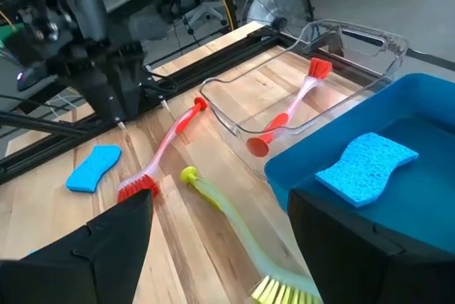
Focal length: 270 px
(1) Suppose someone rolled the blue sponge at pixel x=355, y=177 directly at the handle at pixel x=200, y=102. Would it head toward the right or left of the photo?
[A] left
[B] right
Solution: A
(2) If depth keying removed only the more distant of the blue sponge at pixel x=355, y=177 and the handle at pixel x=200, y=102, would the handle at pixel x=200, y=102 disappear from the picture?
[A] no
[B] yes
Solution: B
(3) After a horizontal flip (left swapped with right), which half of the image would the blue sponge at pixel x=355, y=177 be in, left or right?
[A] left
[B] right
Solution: A
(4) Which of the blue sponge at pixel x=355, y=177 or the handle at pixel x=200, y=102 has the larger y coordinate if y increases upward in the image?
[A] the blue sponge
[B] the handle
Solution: B
